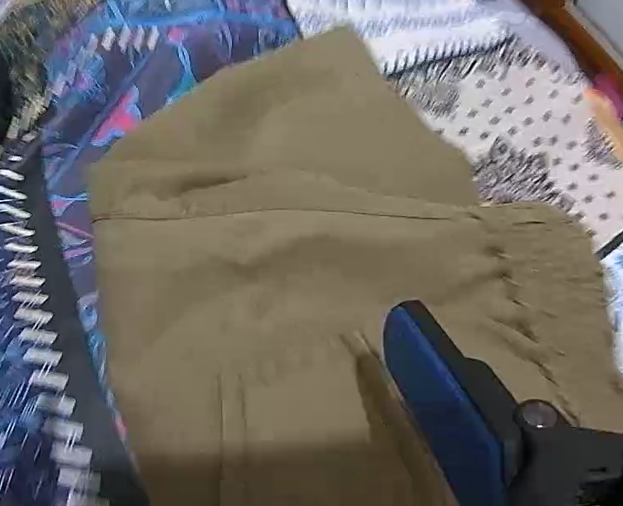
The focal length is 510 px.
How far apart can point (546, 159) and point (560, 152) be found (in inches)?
0.64

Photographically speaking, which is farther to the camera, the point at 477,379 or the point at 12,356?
the point at 12,356

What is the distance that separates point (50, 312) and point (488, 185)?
0.309m

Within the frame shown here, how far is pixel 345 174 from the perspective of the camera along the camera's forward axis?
0.228m

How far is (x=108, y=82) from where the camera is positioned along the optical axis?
24.5cm

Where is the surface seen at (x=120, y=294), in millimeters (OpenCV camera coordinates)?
(-69, 17, 179)

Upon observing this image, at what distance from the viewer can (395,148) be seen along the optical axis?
0.808 ft

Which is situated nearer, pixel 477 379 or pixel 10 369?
pixel 477 379

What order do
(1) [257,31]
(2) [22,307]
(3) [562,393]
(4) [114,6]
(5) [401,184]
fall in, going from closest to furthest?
(3) [562,393] < (2) [22,307] < (5) [401,184] < (4) [114,6] < (1) [257,31]

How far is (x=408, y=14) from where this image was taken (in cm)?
42.3

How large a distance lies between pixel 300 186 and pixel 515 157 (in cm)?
23.5

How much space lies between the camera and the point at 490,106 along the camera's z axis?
0.384m

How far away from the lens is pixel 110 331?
0.175 meters

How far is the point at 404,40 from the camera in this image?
0.404 metres

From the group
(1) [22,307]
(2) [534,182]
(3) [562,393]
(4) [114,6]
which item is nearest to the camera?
(3) [562,393]

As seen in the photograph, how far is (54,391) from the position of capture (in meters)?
0.169

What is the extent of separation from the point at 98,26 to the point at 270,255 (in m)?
0.183

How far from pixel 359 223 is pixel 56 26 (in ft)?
0.818

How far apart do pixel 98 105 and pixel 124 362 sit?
144mm

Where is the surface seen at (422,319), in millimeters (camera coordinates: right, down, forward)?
(25, 15, 111)

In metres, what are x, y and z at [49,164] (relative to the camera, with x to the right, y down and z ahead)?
(-0.126, -0.041, 0.221)

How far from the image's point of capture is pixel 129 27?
0.258 m

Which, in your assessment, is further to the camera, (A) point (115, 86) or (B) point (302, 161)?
(A) point (115, 86)
